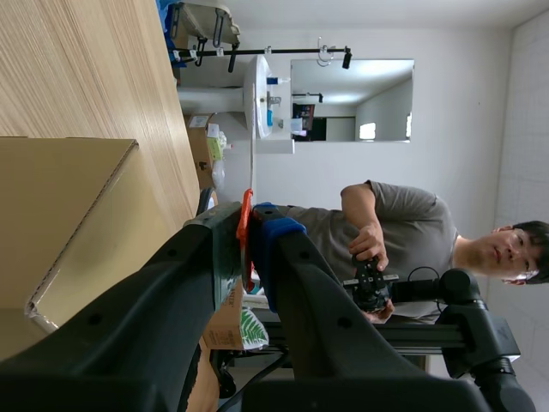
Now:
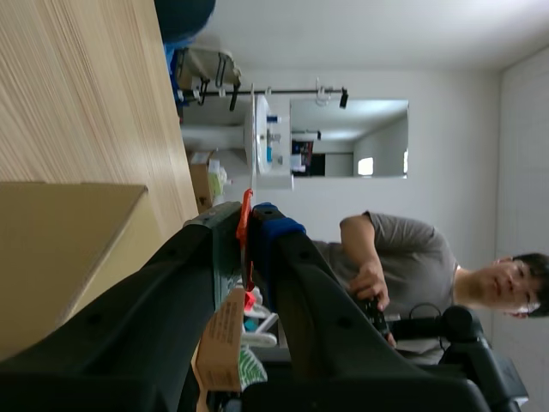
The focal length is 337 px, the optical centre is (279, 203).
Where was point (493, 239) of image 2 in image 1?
[494, 205]
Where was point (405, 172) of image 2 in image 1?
[407, 137]
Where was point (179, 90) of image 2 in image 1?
[175, 50]
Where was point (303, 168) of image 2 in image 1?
[304, 132]
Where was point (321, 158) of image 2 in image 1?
[322, 122]
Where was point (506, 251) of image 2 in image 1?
[506, 216]
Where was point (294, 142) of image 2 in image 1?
[295, 105]
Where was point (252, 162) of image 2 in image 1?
[252, 126]
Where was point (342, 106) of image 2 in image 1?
[345, 66]
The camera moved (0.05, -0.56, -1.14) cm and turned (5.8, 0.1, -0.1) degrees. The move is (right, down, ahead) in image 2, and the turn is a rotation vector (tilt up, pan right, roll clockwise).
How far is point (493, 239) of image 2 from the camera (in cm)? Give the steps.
Same point in image 1: (494, 205)
Lens distortion: small
With the camera's turn undone = (494, 205) rotated by (-5.8, -0.1, 0.1) degrees = (494, 240)
Parallax in x = 494 - 493 = 1 px, too small to triangulate
Depth by eye ≈ 250.4 cm
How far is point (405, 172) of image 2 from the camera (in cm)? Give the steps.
Same point in image 1: (407, 137)
Lens distortion: small
With the camera's turn undone = (407, 137) rotated by (-5.8, -0.1, 0.1) degrees = (405, 172)
Parallax in x = 405 - 405 = 0 px, too small to triangulate
Depth by eye ≈ 252.8 cm
